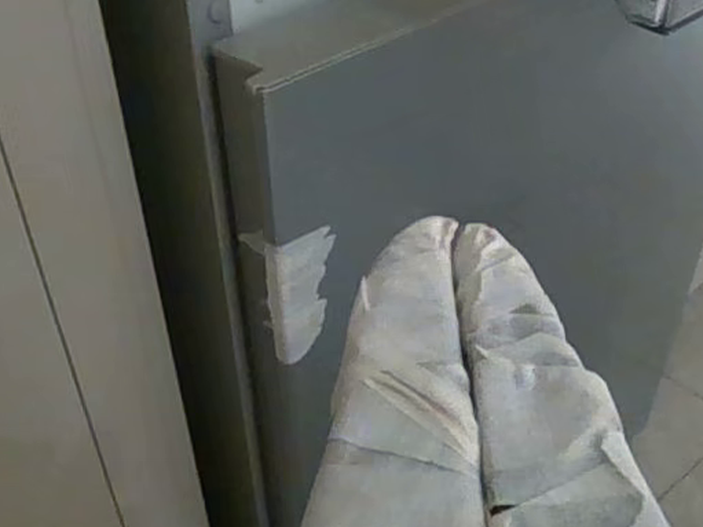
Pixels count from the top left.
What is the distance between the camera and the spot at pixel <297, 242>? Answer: The depth is 542 millimetres.
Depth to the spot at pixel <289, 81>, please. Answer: About 479 millimetres.
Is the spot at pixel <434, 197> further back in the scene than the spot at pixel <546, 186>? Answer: No
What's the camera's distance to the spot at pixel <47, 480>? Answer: Roughly 591 millimetres from the viewpoint.
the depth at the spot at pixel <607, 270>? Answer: It's 901 millimetres away.
